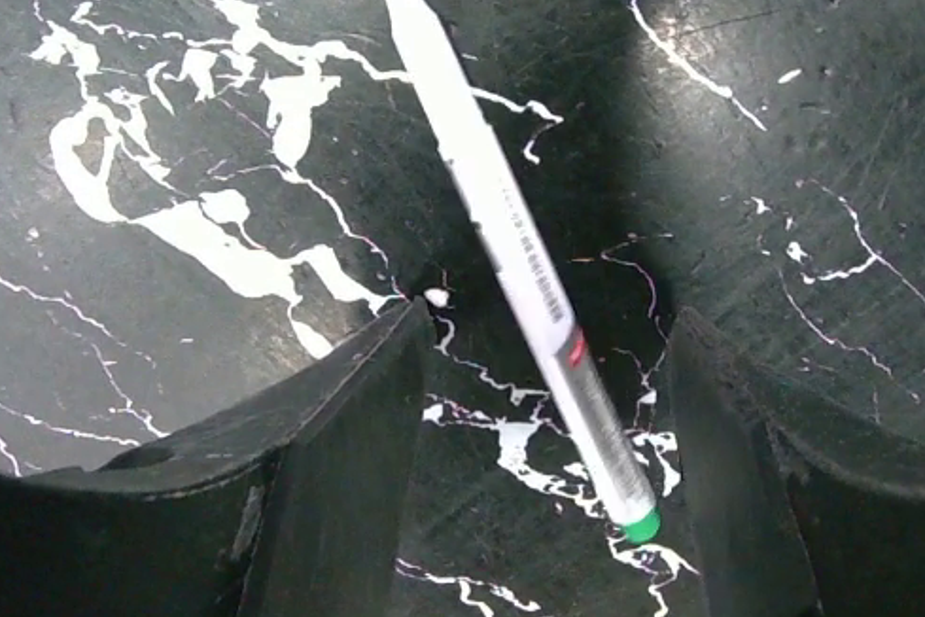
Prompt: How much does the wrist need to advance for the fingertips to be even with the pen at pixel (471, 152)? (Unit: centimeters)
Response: Looks like 1.5 cm.

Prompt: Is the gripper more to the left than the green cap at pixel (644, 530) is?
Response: yes

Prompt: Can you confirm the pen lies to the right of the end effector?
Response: no

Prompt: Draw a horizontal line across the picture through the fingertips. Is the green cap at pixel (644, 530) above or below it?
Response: In the picture, the green cap at pixel (644, 530) is below the fingertips.

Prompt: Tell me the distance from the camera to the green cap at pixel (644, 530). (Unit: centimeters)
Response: Looks like 17.3 cm.

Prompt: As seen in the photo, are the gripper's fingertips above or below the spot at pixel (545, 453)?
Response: The gripper's fingertips appear above the spot at pixel (545, 453) in the photo.

